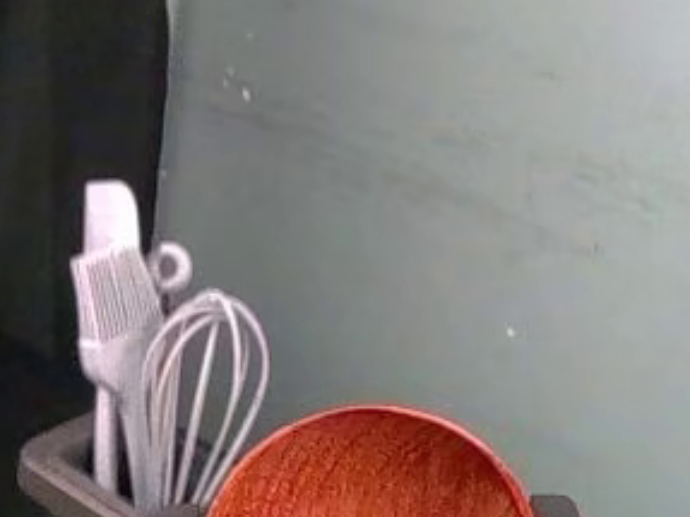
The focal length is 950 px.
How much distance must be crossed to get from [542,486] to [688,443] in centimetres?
14.2

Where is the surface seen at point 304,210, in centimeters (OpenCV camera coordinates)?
(-4.2, -4.9, 94.9)

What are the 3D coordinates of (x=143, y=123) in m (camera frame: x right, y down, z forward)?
(-0.207, -0.138, 0.952)

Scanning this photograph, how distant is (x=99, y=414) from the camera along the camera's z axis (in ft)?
1.23

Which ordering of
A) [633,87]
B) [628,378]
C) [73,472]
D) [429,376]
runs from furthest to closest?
1. [429,376]
2. [628,378]
3. [633,87]
4. [73,472]

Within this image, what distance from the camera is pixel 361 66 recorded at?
0.88 m

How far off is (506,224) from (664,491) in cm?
27.0

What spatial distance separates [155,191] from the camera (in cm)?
100.1

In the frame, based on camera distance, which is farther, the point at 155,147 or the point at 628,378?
the point at 155,147

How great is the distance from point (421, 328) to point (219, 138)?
284 mm

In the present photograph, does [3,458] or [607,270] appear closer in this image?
[3,458]

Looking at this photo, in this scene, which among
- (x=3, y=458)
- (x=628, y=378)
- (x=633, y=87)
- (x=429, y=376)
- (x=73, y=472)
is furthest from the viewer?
(x=429, y=376)

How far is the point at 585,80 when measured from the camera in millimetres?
791

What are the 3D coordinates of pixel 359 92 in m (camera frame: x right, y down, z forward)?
(0.013, -0.157, 0.888)

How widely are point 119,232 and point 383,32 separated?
554 millimetres

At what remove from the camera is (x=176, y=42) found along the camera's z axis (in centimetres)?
97.0

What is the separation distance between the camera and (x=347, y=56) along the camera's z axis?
0.88 meters

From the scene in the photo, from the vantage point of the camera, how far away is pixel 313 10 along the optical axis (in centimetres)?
88.8

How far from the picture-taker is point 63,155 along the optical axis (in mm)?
959

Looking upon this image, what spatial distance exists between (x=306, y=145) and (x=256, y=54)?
0.10 metres

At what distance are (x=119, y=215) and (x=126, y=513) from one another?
110 millimetres

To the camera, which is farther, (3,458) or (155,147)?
(155,147)

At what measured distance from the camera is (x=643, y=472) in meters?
0.86
